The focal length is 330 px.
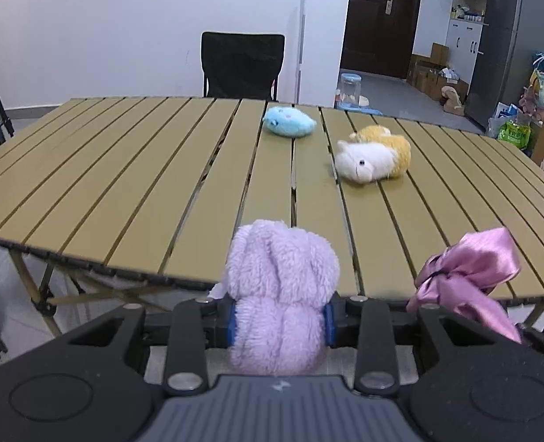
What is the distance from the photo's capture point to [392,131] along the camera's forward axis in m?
0.626

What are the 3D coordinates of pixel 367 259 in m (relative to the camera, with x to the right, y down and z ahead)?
(0.095, 0.039, 0.317)

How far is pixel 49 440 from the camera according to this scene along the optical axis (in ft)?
0.119

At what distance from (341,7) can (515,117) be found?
168.9cm

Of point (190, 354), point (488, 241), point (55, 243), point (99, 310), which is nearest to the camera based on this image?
point (190, 354)

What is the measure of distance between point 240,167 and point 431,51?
423.9 centimetres

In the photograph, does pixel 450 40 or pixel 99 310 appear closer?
pixel 99 310

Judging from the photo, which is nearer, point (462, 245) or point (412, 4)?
point (462, 245)

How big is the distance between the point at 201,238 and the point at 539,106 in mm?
2707

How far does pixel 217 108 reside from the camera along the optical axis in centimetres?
66.3

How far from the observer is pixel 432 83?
3134 millimetres

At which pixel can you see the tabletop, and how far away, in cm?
(117,193), 38.2 cm

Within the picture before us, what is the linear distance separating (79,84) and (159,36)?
698 millimetres

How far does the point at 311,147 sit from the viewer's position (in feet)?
1.713

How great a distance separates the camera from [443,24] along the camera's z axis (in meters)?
3.246

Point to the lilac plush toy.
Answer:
[282,294]

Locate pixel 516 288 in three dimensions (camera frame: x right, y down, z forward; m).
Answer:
(0.266, 0.078, 0.283)

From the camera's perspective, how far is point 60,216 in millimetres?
334

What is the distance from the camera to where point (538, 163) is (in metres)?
1.606
